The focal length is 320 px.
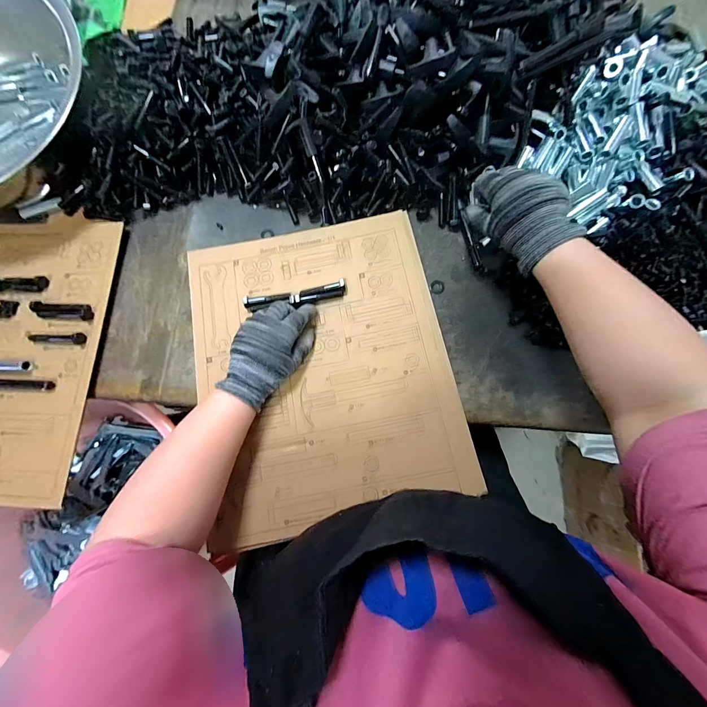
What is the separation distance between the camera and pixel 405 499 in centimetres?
27.0

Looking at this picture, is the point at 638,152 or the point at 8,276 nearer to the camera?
the point at 638,152

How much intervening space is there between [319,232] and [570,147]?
341mm

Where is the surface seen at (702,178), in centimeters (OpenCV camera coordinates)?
(40.3, -20.2, 36.4)

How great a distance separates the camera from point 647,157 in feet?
1.253

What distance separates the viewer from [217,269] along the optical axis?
0.434 meters

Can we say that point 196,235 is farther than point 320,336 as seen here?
Yes

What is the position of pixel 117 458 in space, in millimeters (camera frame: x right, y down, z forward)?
(-419, 186, 560)

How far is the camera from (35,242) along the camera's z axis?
0.472 metres

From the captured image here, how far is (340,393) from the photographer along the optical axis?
38.7cm

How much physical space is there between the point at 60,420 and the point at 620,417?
0.604 metres

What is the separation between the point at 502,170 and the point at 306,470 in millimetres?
398

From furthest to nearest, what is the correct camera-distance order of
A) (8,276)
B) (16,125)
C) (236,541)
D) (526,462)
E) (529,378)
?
1. (526,462)
2. (16,125)
3. (8,276)
4. (529,378)
5. (236,541)

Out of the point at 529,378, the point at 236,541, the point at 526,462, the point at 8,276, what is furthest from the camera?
the point at 526,462

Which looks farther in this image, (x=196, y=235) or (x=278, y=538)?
(x=196, y=235)

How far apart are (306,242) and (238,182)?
5.59 inches

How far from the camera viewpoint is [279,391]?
0.390m

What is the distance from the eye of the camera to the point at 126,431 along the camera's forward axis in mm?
566

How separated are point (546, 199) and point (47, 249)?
66.1 centimetres

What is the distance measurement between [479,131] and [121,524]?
1.813 ft

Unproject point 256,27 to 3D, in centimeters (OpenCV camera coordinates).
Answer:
(-16.6, -55.7, 54.0)

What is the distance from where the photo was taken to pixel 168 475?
10.69 inches

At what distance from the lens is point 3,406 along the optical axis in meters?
0.409
